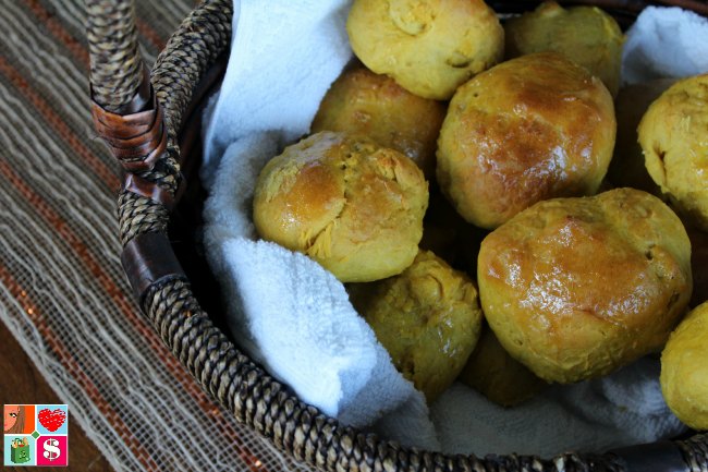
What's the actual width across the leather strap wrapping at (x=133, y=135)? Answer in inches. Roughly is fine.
1 inch
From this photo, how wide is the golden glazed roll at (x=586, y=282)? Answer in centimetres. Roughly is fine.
7 centimetres
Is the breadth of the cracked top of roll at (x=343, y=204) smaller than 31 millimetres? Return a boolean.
false
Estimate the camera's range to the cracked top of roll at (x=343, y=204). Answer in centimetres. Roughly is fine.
42 centimetres
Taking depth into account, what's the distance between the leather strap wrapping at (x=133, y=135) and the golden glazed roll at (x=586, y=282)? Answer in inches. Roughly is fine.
6 inches
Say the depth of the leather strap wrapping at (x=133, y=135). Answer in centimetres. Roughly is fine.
40 centimetres
